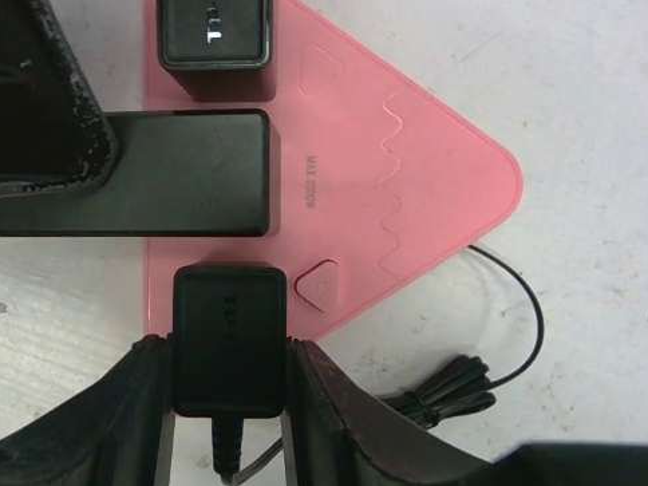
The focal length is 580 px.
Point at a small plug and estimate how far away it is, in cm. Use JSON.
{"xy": [226, 316], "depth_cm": 13.1}
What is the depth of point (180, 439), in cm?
22.0
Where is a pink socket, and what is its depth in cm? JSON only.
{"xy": [399, 182], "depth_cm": 17.4}
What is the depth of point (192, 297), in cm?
13.1
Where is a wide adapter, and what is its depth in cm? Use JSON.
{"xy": [145, 190], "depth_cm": 13.6}
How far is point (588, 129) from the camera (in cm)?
22.6
